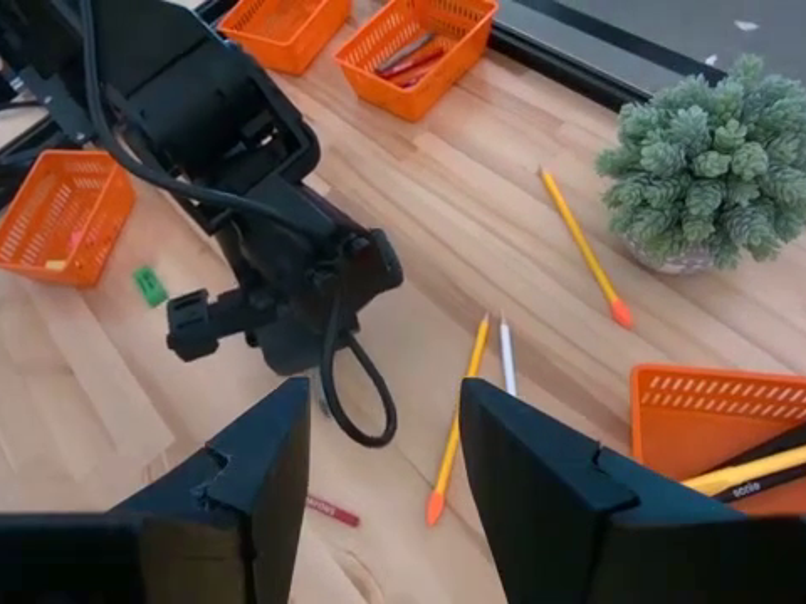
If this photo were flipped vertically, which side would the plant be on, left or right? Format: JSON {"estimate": "right"}
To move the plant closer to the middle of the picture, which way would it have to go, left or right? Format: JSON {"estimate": "left"}
